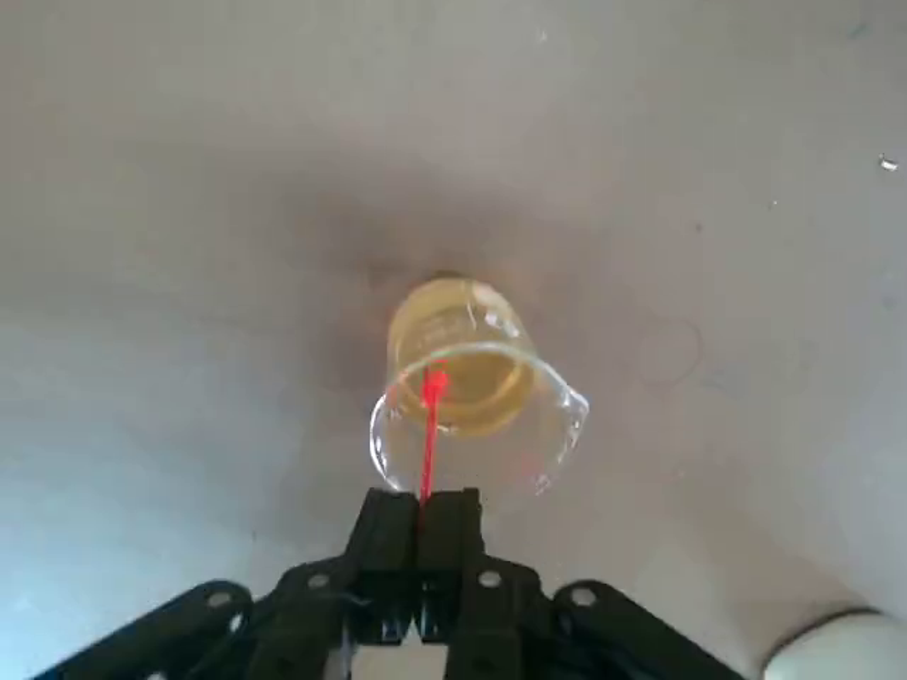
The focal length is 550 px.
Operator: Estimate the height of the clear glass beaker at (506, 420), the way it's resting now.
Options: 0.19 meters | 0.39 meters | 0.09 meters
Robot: 0.09 meters
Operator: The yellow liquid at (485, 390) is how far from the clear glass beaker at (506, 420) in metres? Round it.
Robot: 0.02 meters
